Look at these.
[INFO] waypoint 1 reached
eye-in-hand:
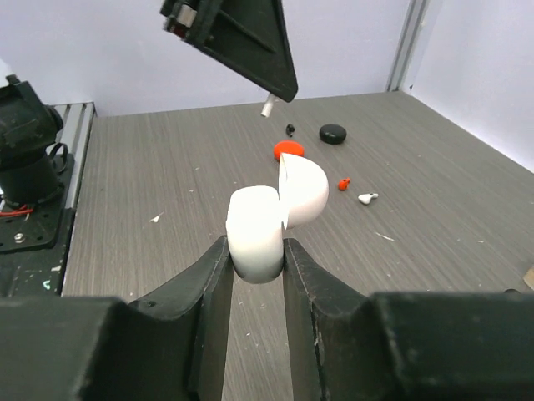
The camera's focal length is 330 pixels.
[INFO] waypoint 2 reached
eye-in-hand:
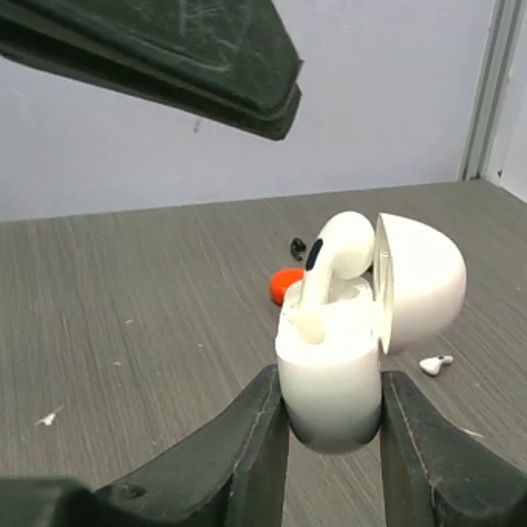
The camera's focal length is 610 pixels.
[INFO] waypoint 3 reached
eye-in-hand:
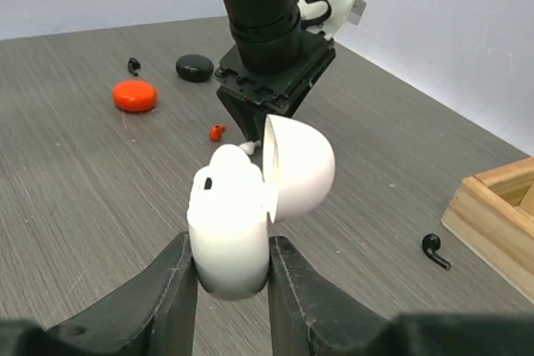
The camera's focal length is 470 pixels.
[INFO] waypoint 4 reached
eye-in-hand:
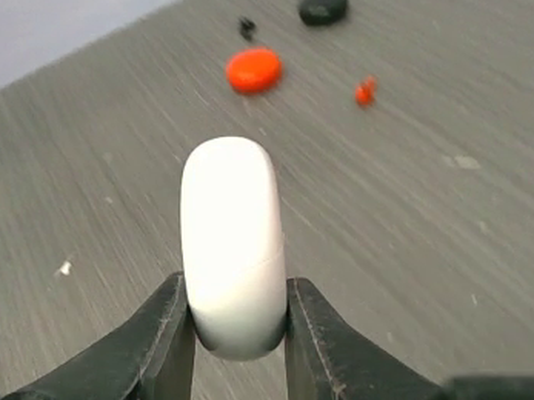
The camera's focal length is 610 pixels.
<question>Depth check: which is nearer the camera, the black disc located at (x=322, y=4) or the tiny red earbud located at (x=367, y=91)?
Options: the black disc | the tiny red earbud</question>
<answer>the tiny red earbud</answer>
